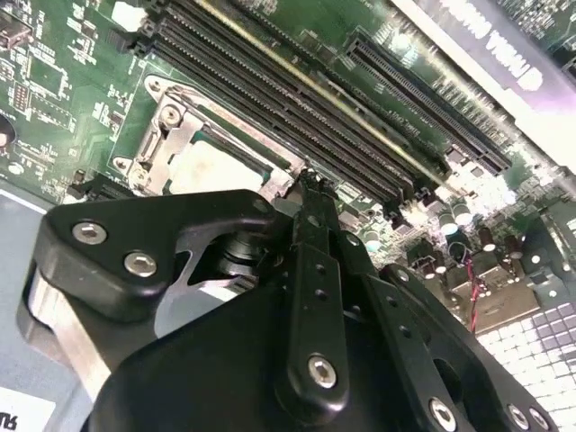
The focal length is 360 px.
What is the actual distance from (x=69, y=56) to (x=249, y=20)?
85 mm

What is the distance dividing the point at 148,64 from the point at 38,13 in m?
0.047

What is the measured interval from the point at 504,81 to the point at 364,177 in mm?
104

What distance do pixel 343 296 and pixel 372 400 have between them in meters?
0.037

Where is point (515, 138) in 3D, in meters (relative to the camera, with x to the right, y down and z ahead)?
(0.100, -0.033, 0.155)

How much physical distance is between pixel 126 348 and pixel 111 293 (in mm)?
10

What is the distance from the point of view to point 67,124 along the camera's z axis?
183 millimetres

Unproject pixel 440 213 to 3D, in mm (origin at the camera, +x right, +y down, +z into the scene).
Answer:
(82, 0, 190)

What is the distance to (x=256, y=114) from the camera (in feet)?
0.530

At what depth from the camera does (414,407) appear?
62 millimetres

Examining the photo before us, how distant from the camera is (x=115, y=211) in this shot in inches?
3.09

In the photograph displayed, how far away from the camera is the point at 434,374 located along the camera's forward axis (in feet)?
0.237

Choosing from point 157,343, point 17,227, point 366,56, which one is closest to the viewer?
point 157,343

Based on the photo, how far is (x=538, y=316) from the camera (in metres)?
0.178

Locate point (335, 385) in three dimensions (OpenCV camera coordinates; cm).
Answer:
(0.8, 2.9, 6.1)

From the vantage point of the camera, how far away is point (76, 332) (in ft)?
0.217

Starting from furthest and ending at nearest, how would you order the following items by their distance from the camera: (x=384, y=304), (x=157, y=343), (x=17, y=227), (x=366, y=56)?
(x=17, y=227), (x=366, y=56), (x=384, y=304), (x=157, y=343)

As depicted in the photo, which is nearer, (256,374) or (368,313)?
(256,374)

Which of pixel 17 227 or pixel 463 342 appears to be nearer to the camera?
pixel 463 342

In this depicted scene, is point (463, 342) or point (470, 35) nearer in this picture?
point (470, 35)

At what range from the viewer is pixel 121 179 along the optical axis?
0.668 ft

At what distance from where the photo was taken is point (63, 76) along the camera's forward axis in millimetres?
164

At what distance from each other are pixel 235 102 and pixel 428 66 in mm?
82
